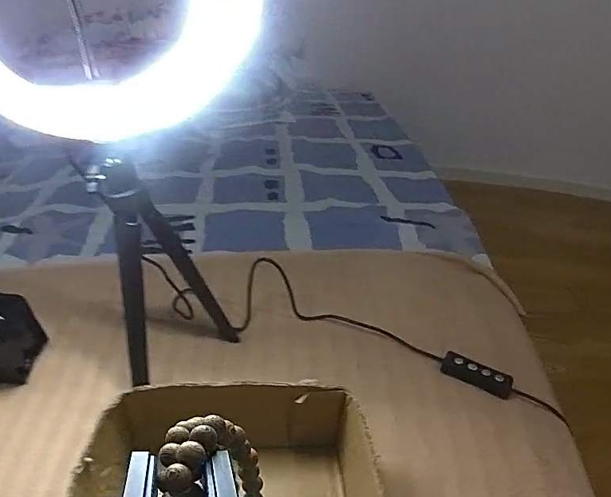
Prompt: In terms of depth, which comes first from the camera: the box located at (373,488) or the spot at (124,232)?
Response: The box located at (373,488).

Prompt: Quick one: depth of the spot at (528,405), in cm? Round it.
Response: 39 cm.

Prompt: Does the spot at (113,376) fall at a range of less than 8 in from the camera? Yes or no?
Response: No.

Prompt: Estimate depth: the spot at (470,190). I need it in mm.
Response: 1661 mm.

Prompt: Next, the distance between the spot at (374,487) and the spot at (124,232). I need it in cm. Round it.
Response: 25 cm.

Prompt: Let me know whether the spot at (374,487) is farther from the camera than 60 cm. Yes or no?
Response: No.

